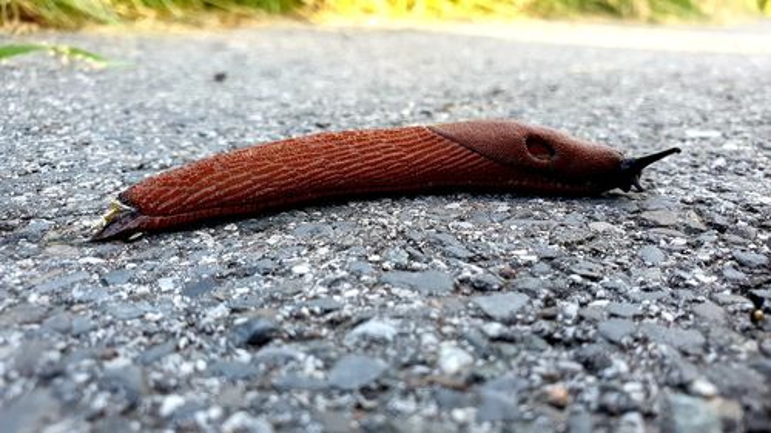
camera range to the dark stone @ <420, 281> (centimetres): 21.6
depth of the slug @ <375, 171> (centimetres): 25.0
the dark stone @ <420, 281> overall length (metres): 0.012
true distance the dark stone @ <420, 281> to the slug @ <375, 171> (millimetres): 40
